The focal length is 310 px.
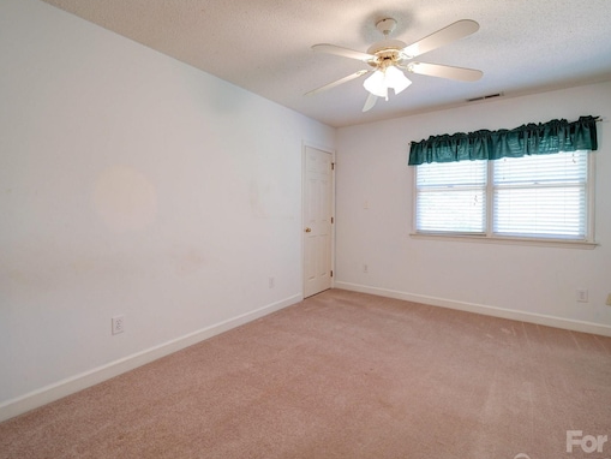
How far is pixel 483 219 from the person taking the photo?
145 inches

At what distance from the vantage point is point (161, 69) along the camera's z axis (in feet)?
8.23

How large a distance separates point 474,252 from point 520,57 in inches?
84.1

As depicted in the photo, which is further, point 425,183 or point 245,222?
point 425,183

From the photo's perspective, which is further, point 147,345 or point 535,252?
point 535,252

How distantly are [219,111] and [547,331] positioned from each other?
3.99 m

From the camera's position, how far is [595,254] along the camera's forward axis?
122 inches

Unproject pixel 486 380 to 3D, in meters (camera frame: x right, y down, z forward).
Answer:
(1.32, 1.09, 2.32)

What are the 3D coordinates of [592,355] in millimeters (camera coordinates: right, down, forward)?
(2448, 1058, 2705)

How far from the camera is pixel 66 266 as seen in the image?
2081 millimetres

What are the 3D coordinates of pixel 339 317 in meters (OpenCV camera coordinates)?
(0.38, 0.99, 3.60)

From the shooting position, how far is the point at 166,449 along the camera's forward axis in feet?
5.48

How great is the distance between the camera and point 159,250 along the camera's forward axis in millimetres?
2595

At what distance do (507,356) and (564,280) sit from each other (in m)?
1.26

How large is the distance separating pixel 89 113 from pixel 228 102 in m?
1.31

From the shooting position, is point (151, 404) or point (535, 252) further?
point (535, 252)

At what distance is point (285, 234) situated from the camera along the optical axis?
3.91 metres

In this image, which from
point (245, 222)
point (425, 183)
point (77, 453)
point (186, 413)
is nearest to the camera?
point (77, 453)

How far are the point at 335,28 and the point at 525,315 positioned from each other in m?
3.50

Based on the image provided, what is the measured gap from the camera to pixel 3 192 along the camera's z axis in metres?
1.81

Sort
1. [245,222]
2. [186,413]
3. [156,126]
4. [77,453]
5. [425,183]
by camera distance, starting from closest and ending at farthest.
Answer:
[77,453] → [186,413] → [156,126] → [245,222] → [425,183]

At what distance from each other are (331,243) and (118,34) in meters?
3.56

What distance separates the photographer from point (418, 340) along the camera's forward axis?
3.00m
